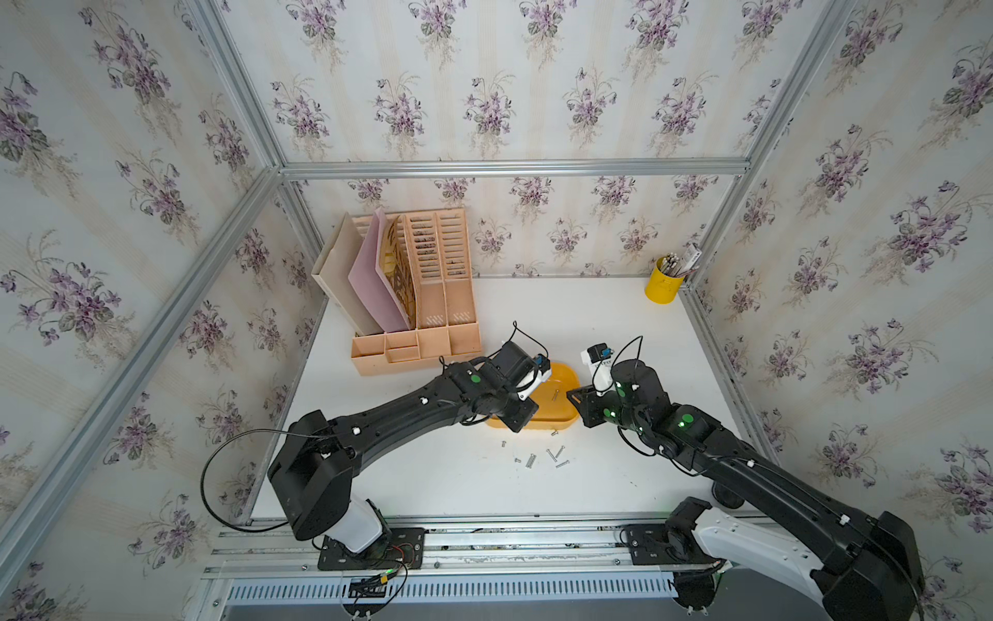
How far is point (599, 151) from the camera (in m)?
0.968
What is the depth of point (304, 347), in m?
1.107
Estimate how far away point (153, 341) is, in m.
0.597
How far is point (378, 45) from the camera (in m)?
0.785
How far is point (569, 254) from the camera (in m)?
1.217
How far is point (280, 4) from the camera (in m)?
0.727
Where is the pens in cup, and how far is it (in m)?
(681, 267), 1.095 m
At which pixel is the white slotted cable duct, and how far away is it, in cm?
(235, 596), 70.1 cm
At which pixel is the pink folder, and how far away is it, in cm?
(388, 316), 97.4 cm
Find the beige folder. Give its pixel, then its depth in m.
(334, 268), 0.848 m
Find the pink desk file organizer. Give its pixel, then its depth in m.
(425, 268), 1.164 m
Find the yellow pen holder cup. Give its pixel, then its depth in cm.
(662, 287), 111.5 cm
